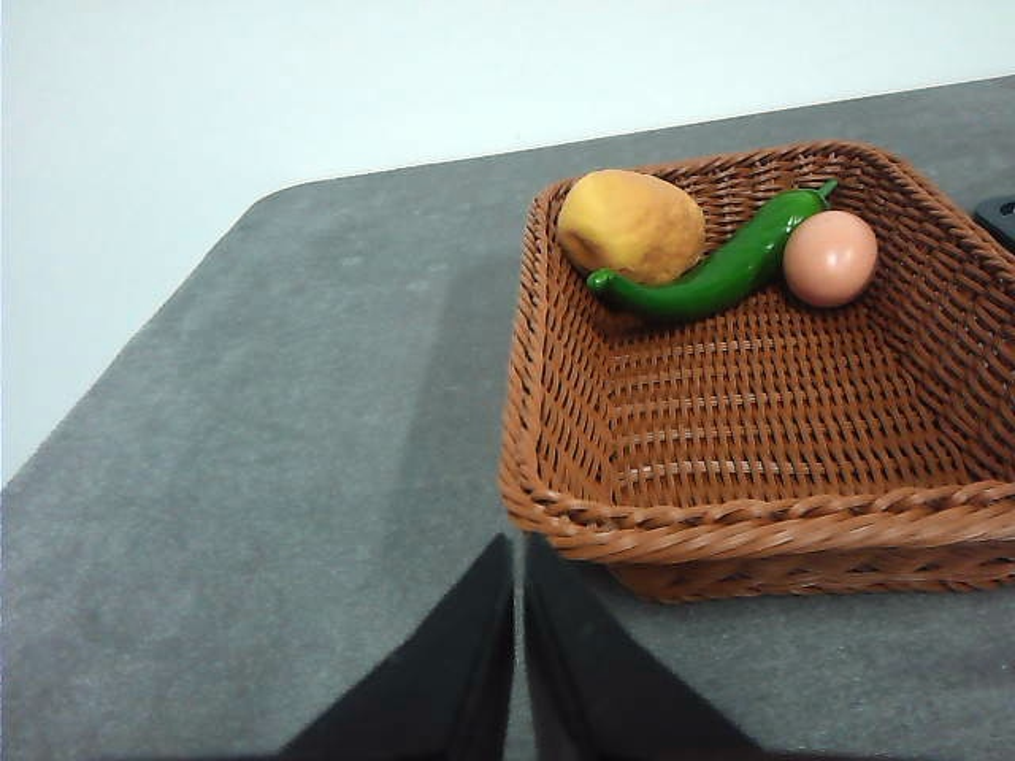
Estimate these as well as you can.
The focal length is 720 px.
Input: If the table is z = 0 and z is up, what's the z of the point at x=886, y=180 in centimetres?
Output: Roughly 5.9 cm
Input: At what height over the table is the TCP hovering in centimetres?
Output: Roughly 11.5 cm
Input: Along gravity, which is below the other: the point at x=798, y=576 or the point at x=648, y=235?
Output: The point at x=798, y=576
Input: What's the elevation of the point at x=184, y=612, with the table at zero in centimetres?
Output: Roughly 0.0 cm
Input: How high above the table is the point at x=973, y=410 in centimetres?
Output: Roughly 2.3 cm
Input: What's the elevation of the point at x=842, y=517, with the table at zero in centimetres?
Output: Roughly 6.1 cm
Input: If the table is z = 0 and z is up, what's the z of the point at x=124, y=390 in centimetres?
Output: Roughly 0.0 cm
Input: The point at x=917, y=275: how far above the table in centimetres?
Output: Roughly 3.9 cm
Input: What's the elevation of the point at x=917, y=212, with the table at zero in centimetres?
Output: Roughly 5.8 cm
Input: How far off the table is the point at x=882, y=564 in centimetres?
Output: Roughly 2.3 cm
